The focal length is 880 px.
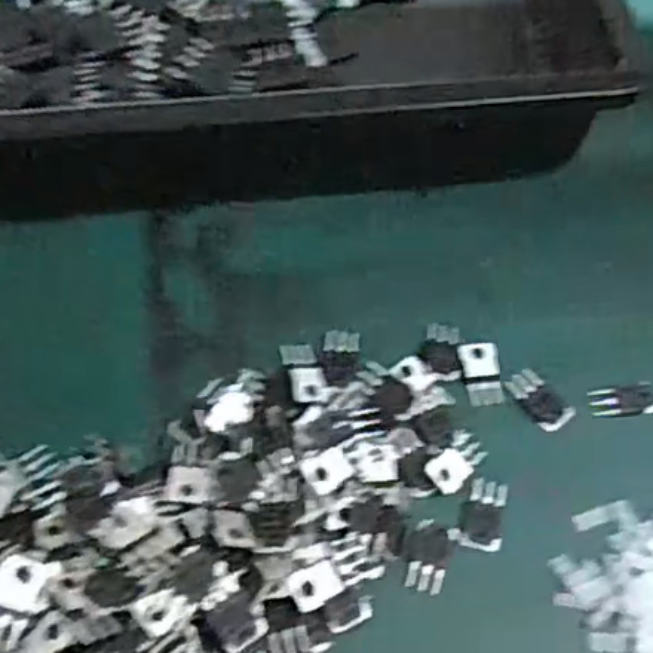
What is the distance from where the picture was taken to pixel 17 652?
0.30 meters

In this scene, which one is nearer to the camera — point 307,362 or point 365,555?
point 365,555

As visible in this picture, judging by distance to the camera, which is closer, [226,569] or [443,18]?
[226,569]

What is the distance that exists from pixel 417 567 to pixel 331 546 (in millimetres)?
37

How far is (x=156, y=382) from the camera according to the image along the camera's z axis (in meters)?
0.40

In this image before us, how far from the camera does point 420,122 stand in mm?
480

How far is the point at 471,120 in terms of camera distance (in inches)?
18.86

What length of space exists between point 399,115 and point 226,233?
117 mm

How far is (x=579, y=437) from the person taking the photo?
0.39 metres

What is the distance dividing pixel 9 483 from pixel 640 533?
0.27 meters

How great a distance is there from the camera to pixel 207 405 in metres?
0.38

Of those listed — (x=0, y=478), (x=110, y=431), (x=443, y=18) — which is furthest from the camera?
(x=443, y=18)

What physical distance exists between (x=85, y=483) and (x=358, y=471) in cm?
11.0

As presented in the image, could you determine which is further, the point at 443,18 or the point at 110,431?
the point at 443,18

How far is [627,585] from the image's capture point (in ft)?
1.14

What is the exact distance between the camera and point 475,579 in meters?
0.36

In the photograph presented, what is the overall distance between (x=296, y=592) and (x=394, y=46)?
31.7 cm

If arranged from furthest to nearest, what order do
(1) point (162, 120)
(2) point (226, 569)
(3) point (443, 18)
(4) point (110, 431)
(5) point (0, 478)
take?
(3) point (443, 18)
(1) point (162, 120)
(4) point (110, 431)
(5) point (0, 478)
(2) point (226, 569)

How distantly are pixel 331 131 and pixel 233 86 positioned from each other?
0.06m

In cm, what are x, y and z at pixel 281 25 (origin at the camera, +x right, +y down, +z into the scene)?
(-2.4, -16.8, 50.8)

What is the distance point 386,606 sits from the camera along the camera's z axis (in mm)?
349

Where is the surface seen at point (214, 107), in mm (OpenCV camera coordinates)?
(-58, -114, 475)

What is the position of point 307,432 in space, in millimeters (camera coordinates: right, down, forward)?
(-8, 46, 377)
